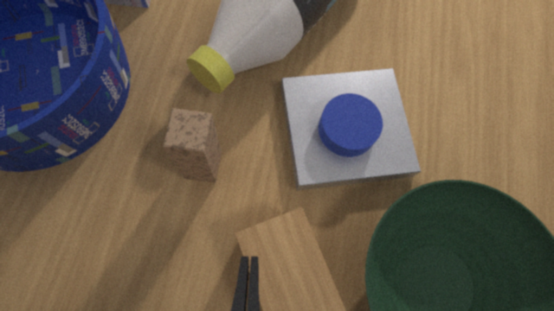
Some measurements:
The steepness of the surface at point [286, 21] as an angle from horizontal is 50 deg.
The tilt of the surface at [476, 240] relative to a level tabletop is 42 deg.
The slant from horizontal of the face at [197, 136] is 0 deg.
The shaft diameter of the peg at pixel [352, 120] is 40 mm.
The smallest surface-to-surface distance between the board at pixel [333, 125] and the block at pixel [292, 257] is 19 mm.
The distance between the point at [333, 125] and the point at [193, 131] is 92 mm.
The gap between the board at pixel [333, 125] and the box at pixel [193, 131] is 48 mm.
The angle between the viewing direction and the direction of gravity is 19 deg.
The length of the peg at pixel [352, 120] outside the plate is 15 mm.
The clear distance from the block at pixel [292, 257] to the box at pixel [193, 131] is 41 mm.
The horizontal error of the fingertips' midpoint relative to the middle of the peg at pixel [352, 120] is 111 mm.
